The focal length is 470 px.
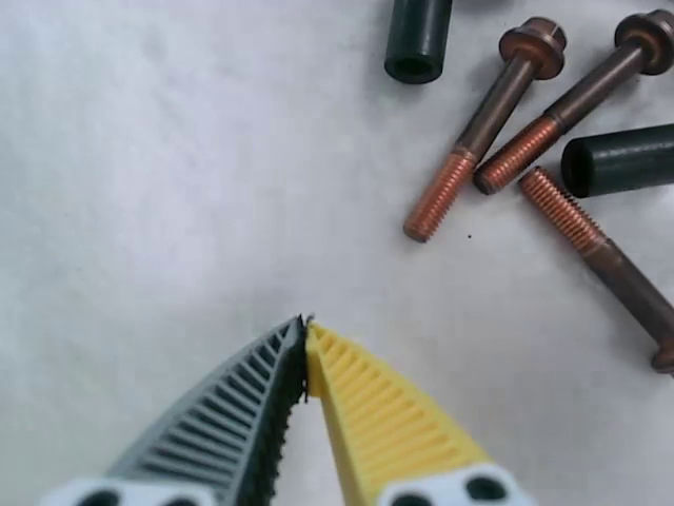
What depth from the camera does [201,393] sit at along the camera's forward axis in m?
0.099

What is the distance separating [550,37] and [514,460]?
0.446 ft

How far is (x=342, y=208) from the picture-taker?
0.547ft

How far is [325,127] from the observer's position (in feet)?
0.561

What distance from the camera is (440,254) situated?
0.534 ft

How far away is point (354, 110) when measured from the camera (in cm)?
17.2

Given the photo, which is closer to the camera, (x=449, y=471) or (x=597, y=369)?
(x=449, y=471)

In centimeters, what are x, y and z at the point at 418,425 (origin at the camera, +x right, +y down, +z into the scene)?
(1.5, 3.3, 9.1)

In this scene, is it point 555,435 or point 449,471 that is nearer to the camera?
point 449,471

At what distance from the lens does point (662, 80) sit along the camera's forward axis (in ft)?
0.549

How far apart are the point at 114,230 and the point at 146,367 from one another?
0.049m

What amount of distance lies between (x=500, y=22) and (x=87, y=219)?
0.165 m

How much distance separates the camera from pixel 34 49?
0.602ft

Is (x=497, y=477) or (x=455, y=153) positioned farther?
(x=455, y=153)

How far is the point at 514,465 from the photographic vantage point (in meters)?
0.150

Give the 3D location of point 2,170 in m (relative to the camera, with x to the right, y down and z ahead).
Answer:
(-0.124, -0.031, 0.175)

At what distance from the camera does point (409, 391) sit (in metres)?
0.101

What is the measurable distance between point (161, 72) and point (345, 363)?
134 millimetres

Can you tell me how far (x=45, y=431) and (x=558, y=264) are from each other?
0.592 ft

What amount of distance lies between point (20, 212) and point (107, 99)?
0.052m

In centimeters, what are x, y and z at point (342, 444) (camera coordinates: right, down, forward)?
(0.1, 3.6, 9.0)
